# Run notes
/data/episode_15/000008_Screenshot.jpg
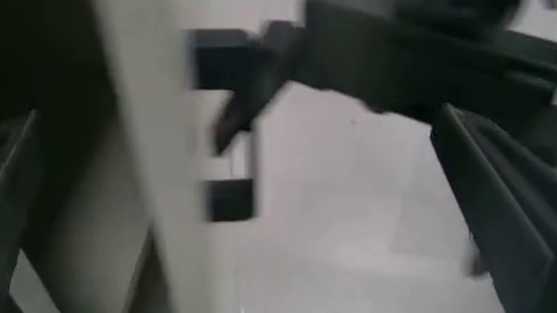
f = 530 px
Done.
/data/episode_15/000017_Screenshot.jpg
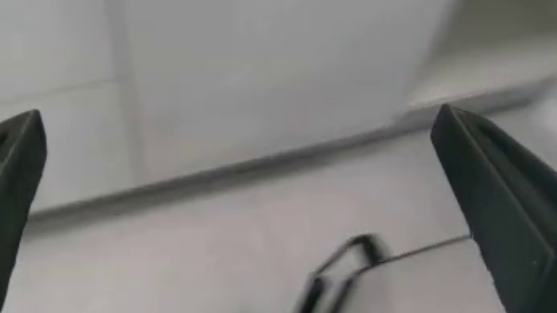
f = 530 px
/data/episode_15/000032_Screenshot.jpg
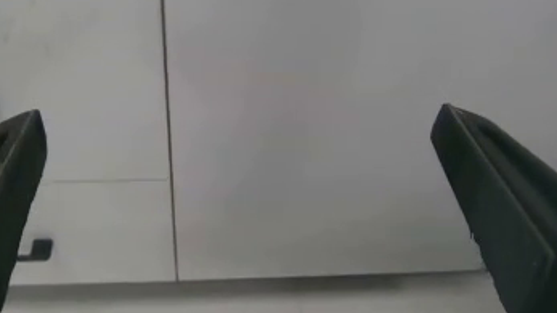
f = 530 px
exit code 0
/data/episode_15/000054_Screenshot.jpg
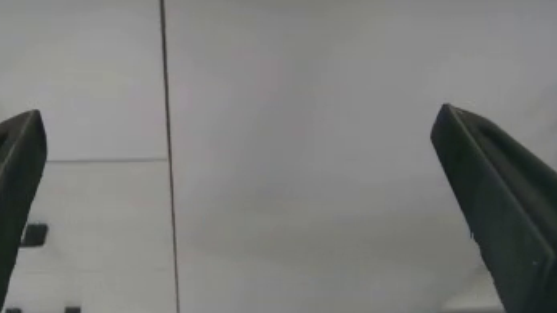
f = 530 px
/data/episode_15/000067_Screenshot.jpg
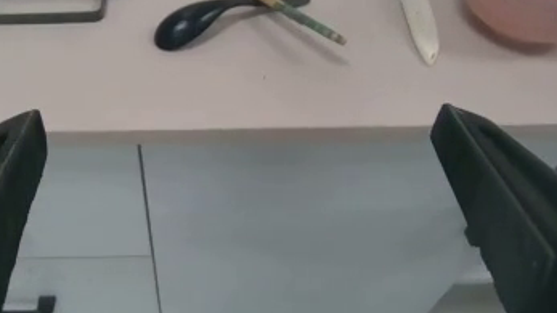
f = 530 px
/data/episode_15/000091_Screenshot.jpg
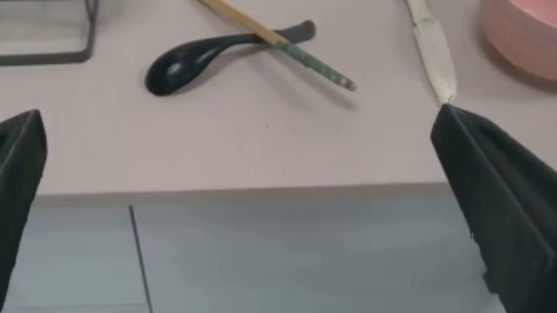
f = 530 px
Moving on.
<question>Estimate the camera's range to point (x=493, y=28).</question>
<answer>About 463 millimetres.</answer>
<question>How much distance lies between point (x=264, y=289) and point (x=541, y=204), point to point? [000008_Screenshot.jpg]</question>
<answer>About 776 millimetres.</answer>
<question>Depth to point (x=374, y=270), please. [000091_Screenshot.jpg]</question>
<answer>About 540 millimetres.</answer>
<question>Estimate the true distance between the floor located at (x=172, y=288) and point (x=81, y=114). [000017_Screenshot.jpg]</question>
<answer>About 313 millimetres.</answer>
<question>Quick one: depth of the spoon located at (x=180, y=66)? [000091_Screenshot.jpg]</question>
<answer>About 413 millimetres.</answer>
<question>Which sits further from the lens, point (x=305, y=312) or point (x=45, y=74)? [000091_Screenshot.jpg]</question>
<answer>Point (x=305, y=312).</answer>
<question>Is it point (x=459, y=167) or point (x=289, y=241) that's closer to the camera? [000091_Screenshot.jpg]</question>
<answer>Point (x=459, y=167).</answer>
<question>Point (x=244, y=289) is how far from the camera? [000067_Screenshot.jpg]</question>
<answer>About 687 millimetres.</answer>
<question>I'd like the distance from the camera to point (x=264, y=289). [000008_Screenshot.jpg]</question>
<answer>About 845 millimetres.</answer>
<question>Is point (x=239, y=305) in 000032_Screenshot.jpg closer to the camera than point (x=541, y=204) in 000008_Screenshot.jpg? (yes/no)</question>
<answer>No.</answer>
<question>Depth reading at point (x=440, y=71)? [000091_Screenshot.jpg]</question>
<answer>About 475 millimetres.</answer>
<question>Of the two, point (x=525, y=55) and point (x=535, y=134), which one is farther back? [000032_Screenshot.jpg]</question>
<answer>Point (x=535, y=134).</answer>
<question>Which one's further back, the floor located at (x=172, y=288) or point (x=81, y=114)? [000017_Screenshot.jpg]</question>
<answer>The floor located at (x=172, y=288).</answer>
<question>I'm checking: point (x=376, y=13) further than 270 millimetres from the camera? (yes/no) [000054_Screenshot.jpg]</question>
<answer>Yes.</answer>
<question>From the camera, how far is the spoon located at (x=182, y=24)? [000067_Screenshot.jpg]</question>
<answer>About 452 millimetres.</answer>
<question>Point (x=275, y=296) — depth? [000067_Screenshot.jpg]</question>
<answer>About 711 millimetres.</answer>
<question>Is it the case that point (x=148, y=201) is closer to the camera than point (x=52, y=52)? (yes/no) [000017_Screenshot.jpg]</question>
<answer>No.</answer>
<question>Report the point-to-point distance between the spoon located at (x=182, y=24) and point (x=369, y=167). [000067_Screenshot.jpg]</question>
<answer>About 212 millimetres.</answer>
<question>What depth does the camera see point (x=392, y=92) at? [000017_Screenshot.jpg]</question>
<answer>About 763 millimetres.</answer>
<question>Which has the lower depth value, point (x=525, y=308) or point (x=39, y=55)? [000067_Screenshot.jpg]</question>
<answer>Point (x=525, y=308).</answer>
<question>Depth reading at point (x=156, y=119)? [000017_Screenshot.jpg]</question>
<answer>About 618 millimetres.</answer>
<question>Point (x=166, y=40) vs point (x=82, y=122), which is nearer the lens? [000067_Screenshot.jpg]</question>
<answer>Point (x=82, y=122).</answer>
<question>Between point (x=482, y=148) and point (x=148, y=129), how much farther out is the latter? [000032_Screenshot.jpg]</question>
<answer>About 313 millimetres.</answer>
